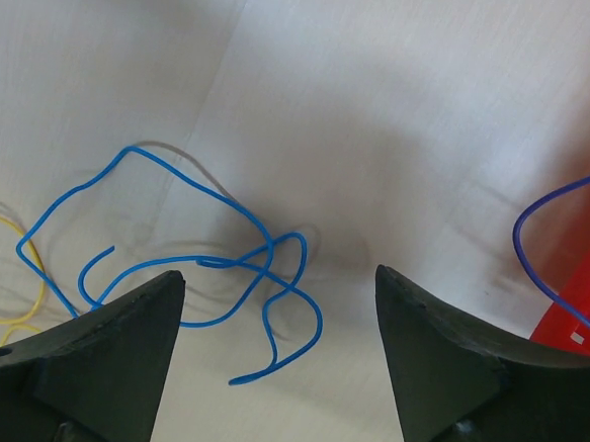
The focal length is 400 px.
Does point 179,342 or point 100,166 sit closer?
point 100,166

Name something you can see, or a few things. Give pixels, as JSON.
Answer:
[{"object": "dark blue cable", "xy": [518, 233]}]

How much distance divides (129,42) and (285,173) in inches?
2.85

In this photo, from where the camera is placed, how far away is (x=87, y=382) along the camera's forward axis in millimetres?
79

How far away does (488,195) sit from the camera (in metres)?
0.14

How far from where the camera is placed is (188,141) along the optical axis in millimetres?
151

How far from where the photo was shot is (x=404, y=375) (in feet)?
0.37

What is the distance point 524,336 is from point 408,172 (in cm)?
8.3

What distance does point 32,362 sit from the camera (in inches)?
2.53

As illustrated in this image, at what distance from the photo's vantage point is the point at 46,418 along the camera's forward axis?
0.216ft

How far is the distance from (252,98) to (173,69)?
30 mm

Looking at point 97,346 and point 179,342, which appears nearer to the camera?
point 97,346

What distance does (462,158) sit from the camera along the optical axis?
139 mm

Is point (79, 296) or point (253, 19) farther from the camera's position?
point (79, 296)

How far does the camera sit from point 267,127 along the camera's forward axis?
0.14 meters

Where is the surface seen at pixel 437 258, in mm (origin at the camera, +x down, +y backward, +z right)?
(14, -153, 54)

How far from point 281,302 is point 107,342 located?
0.293ft

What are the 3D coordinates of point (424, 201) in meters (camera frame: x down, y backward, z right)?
(-0.007, -0.146, 0.047)
